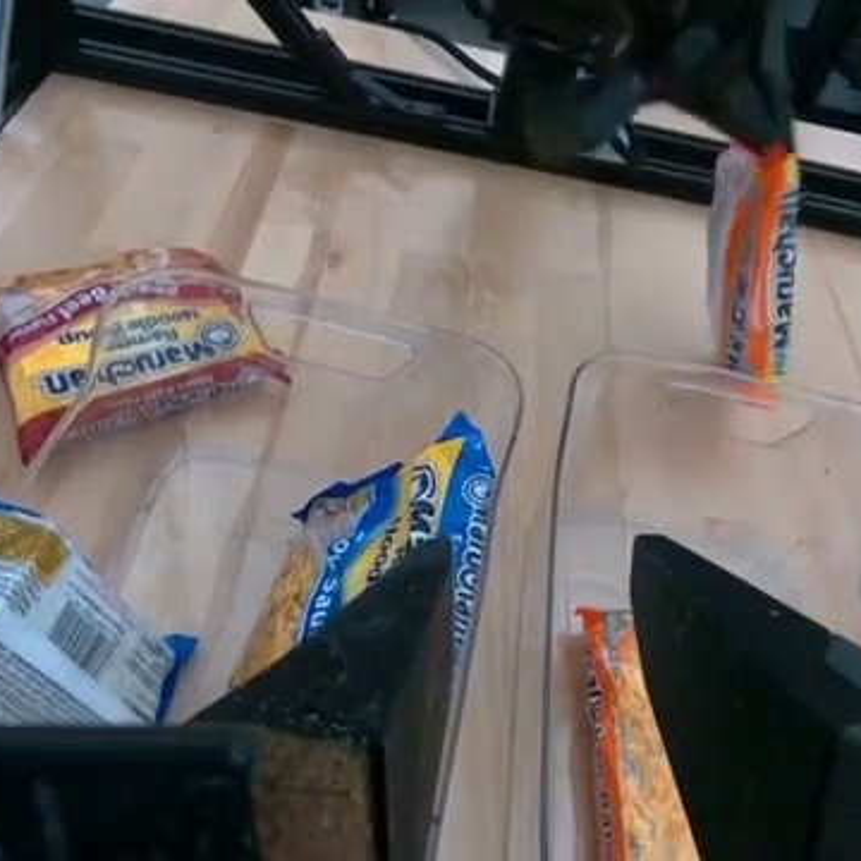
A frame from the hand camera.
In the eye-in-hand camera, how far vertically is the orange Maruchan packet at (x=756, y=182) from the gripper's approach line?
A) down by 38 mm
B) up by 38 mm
B
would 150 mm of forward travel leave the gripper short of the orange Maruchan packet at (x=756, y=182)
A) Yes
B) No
A
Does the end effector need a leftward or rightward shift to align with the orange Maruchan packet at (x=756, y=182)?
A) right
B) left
A
